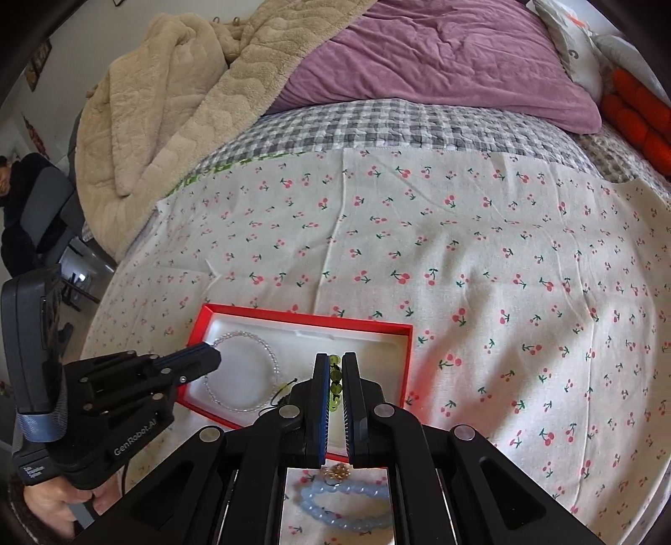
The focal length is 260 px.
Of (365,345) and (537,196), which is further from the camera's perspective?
(537,196)

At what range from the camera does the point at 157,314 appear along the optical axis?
0.964 feet

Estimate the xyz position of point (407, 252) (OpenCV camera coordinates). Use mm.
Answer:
(70, -42, 245)

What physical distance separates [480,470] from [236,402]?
174mm

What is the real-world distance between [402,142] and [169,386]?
0.364 meters

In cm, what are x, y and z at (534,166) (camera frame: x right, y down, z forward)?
(25.4, -16.6, 22.9)

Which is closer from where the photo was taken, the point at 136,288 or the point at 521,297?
the point at 521,297

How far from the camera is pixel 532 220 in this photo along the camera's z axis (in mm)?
229

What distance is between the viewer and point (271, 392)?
17.7 centimetres

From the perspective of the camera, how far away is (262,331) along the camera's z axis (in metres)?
0.204

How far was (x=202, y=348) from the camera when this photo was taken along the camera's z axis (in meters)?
0.171

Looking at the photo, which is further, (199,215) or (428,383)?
(199,215)

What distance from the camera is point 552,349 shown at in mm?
158

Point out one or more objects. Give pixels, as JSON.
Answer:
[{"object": "pale blue bead bracelet", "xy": [343, 509]}, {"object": "green bead bracelet", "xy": [334, 388]}]

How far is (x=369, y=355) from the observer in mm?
175

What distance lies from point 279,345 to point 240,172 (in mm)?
291

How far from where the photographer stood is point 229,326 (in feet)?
0.700

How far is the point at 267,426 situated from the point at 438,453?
5.4 centimetres
